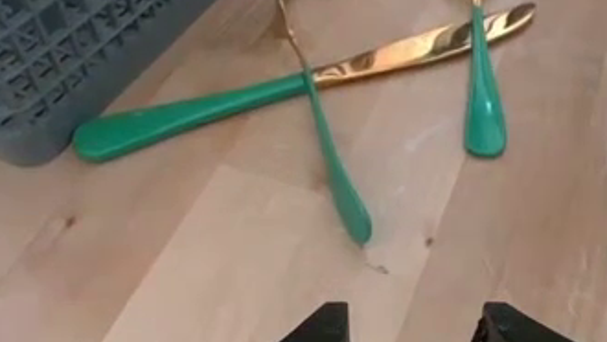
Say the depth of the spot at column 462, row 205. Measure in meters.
From where the picture was taken, the spot at column 462, row 205 is about 0.232m away.
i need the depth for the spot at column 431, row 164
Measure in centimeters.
The range from the camera to the spot at column 431, row 164 is 24.7cm.
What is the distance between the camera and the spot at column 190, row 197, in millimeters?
The camera sees the spot at column 190, row 197 at a depth of 243mm.
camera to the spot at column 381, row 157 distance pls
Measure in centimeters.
The depth of the spot at column 381, row 157 is 25.1cm.
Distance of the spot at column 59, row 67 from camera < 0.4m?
yes
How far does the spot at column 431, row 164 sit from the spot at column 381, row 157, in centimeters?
The spot at column 381, row 157 and the spot at column 431, row 164 are 2.1cm apart.
